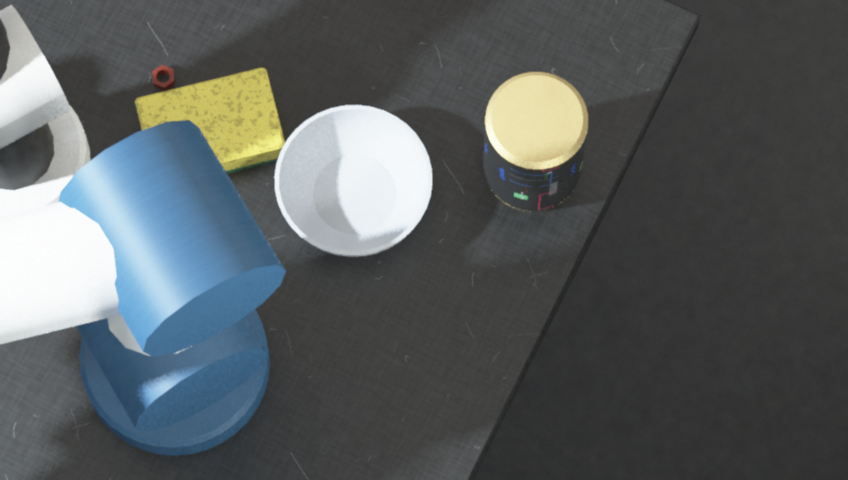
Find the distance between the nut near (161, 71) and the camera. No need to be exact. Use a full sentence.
The nut near (161, 71) has a depth from the camera of 2.1 m.
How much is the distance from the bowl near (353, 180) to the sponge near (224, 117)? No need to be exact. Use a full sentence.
The bowl near (353, 180) and the sponge near (224, 117) are 0.1 m apart.
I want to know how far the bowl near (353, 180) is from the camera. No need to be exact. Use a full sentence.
The estimated depth of the bowl near (353, 180) from the camera is 2.1 m.
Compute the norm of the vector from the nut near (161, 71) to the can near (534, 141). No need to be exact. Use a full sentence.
The can near (534, 141) lies at a distance from the nut near (161, 71) of about 0.3 m.
